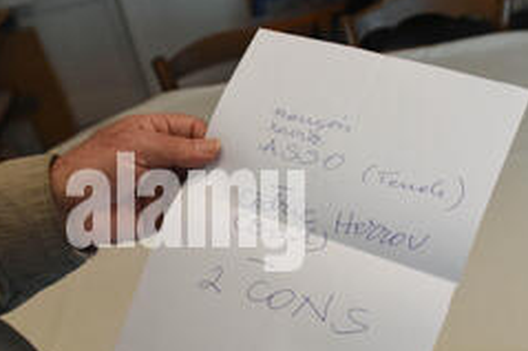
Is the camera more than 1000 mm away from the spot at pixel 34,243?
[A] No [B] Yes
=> A
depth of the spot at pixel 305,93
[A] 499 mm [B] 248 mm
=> A
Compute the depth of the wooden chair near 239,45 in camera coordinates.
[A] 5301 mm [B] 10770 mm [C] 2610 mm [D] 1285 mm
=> D
